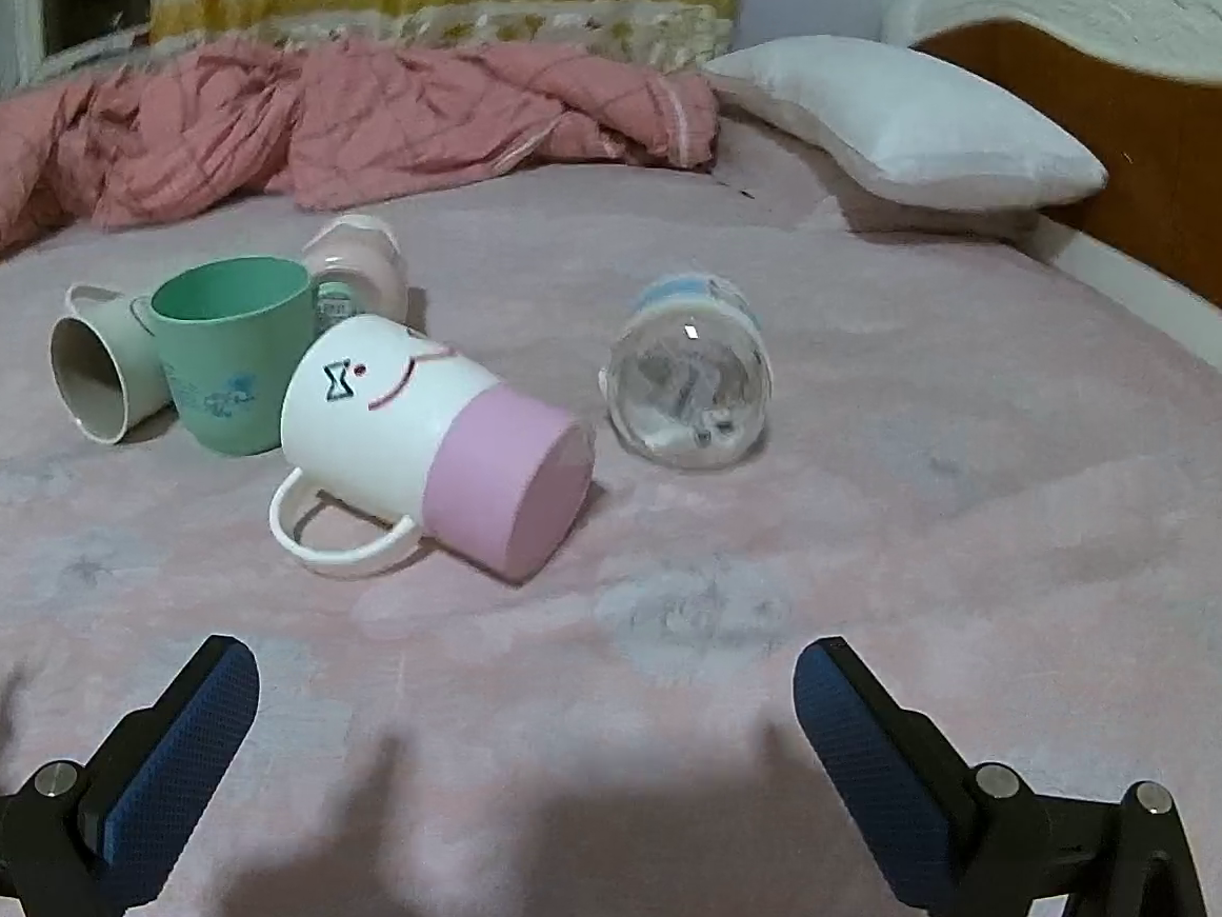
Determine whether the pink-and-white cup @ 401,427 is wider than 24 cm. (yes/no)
no
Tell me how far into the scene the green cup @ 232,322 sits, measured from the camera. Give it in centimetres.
I'd say 27.2 cm.
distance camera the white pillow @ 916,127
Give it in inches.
It's roughly 21.9 in from the lens.
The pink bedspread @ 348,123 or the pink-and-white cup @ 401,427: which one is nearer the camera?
Looks like the pink-and-white cup.
